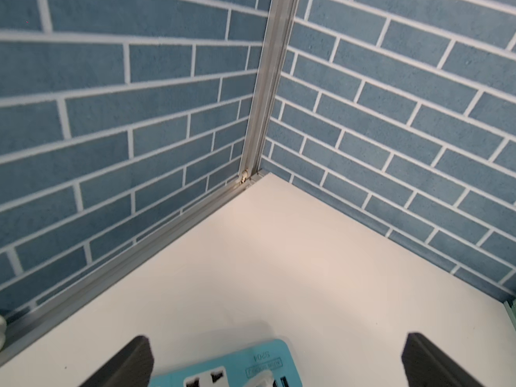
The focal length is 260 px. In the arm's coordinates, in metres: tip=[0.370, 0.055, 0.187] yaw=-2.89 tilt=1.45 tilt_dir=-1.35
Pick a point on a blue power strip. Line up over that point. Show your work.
Blue power strip: at (228, 377)
Where the gripper would land: below the picture
Error right in the picture ≈ 0.005 m
Error up in the picture ≈ 0.055 m
Picture right, in the arm's axes = (cos(yaw), sin(yaw)) = (cos(-2.89), sin(-2.89)) = (-0.969, -0.249)
Picture up, in the arm's axes = (-sin(yaw), cos(yaw)) = (0.249, -0.969)
Move = error right · picture right + error up · picture up = 0.005 · (-0.969, -0.249) + 0.055 · (0.249, -0.969) = (0.009, -0.055) m
Target = tip + move = (0.370, 0.055) + (0.009, -0.055) = (0.379, 0.000) m
Length of the move = √(0.009² + (-0.055)²) = 0.056 m
Lined up already (within 0.02 m)? 0.056 ≥ 0.02, so no
